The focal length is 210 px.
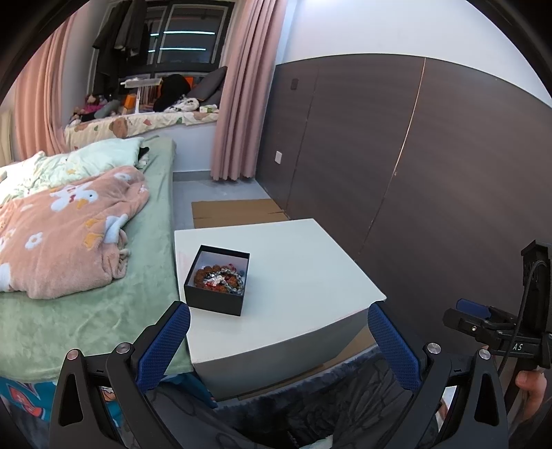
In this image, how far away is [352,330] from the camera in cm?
48.6

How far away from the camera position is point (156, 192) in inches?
26.85

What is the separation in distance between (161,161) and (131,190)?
1.402 feet

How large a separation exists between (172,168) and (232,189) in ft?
2.768

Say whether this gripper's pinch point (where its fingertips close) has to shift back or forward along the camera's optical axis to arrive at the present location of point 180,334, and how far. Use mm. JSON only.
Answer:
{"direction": "back", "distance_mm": 37}

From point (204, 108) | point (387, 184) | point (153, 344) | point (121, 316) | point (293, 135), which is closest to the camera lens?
point (153, 344)

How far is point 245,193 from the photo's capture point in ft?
5.923

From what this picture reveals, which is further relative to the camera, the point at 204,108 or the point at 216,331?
the point at 204,108

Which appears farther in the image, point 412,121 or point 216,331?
point 412,121

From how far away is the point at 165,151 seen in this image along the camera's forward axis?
1111 millimetres

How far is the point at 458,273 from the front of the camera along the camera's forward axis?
53.2 centimetres

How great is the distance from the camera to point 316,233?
0.642 metres

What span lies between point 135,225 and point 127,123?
1437 millimetres

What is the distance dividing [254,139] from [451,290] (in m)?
1.793

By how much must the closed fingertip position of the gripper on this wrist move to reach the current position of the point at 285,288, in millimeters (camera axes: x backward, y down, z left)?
(-314, 67, -17)

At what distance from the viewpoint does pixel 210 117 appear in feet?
5.084

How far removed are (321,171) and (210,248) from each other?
3.094 feet

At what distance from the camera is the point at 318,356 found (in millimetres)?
515

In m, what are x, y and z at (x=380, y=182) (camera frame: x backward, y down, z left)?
(-0.817, -0.249, -0.445)

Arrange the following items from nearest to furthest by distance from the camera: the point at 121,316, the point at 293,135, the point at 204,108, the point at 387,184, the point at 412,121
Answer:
1. the point at 121,316
2. the point at 412,121
3. the point at 387,184
4. the point at 293,135
5. the point at 204,108

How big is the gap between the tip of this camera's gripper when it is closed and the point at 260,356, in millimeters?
277

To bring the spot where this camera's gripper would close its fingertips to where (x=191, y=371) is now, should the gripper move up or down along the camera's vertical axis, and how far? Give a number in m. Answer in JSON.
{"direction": "down", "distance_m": 0.171}

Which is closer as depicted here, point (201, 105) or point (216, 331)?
point (216, 331)

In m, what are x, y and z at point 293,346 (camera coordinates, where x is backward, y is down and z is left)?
(-0.373, 0.204, -0.031)

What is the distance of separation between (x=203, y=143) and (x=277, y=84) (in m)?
0.836

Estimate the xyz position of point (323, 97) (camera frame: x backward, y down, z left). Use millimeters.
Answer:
(-1035, -846, -272)

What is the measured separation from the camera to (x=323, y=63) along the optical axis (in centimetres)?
95.7
